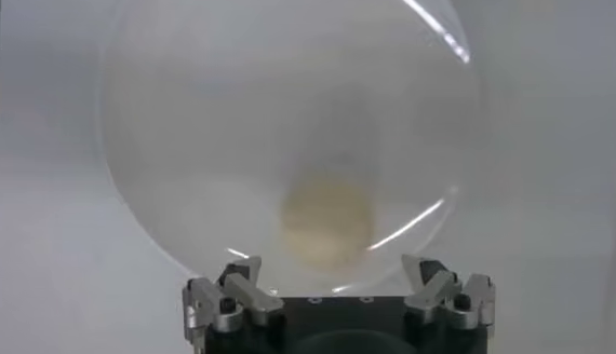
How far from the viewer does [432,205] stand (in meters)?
0.334

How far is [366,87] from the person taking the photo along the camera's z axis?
1.039 ft

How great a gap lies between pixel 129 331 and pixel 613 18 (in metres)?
0.554

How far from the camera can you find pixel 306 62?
12.13 inches

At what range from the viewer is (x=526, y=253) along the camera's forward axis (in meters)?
0.355

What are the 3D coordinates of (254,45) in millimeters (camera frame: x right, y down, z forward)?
(-45, -110, 301)

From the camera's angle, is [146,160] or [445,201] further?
[445,201]

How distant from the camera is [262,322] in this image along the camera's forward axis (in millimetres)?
148

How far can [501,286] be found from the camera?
35.3cm

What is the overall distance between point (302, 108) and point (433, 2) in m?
0.151

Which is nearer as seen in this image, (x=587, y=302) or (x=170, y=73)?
(x=170, y=73)

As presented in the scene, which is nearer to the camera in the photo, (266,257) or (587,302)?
(266,257)

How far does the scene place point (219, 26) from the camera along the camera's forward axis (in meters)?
0.295

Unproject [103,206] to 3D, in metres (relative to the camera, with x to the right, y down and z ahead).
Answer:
(-0.170, 0.025, 0.297)

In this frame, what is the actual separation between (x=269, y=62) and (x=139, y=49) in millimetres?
102

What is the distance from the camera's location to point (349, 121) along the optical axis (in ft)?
1.040

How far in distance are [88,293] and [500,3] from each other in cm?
45.3

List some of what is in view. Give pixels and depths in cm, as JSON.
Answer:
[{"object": "white plate", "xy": [162, 107], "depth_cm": 29.1}]
